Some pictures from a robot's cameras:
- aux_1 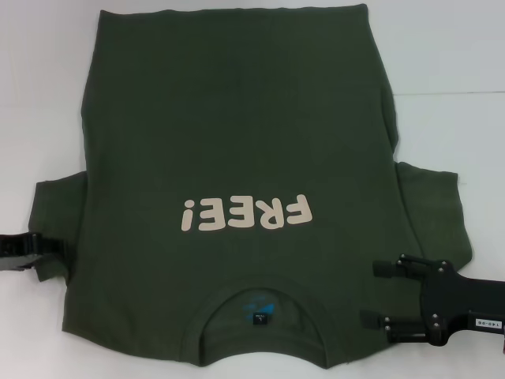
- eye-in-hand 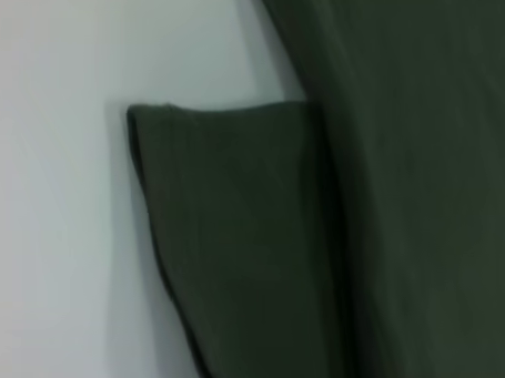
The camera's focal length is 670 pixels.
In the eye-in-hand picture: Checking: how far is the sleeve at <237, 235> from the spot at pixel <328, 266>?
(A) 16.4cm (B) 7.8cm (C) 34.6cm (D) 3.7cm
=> D
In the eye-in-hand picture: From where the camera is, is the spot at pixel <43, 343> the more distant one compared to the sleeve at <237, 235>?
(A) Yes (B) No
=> B
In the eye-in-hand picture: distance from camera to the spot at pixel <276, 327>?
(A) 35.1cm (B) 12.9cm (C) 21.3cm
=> C
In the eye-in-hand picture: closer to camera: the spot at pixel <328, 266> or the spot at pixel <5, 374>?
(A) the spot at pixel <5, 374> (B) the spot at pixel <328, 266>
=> A
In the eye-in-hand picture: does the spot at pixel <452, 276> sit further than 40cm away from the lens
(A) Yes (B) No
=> B
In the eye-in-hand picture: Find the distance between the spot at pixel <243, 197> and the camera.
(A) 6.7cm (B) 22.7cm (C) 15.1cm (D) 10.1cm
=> B
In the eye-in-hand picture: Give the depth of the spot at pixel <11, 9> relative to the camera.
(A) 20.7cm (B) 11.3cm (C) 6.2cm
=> A
